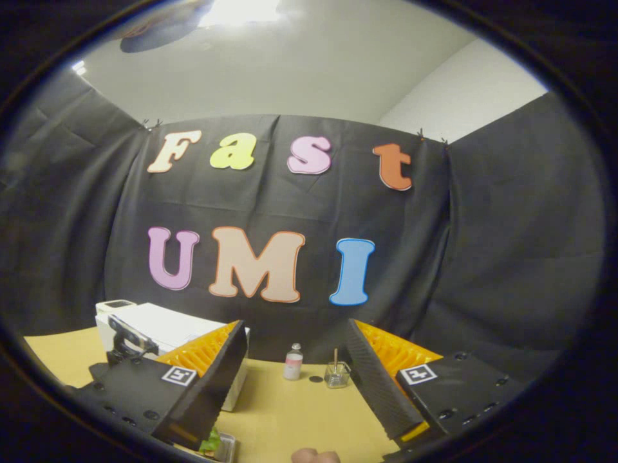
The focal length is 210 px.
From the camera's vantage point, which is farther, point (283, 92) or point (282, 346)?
point (283, 92)

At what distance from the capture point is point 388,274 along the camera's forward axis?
2.618ft

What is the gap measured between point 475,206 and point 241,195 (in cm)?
98.8

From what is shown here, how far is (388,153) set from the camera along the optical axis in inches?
34.80

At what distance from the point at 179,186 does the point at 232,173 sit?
273 millimetres

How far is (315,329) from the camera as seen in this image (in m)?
0.755

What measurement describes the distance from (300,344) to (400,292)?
1.596 ft

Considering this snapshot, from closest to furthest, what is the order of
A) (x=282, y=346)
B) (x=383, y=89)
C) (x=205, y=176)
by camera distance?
(x=282, y=346) < (x=205, y=176) < (x=383, y=89)

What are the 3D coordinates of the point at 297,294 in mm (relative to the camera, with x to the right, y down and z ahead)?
(-45, 280, 769)

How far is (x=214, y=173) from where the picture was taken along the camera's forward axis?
0.848 m

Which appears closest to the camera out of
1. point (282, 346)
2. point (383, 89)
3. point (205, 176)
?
point (282, 346)

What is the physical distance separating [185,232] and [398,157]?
3.455 feet

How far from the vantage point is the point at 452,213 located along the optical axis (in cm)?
76.2

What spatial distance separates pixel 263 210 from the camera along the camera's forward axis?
2.714 ft

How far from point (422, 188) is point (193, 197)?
41.17 inches

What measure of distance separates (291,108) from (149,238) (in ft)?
7.114

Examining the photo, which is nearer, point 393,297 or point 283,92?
point 393,297

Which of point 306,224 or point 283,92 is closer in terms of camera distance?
point 306,224

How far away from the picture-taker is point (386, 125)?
191.0 centimetres

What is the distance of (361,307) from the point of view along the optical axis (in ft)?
2.564

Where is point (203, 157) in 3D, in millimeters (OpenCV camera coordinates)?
(-514, -418, 866)

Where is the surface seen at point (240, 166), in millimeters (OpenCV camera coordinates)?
(-310, -341, 865)

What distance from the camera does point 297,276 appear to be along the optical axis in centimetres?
78.3
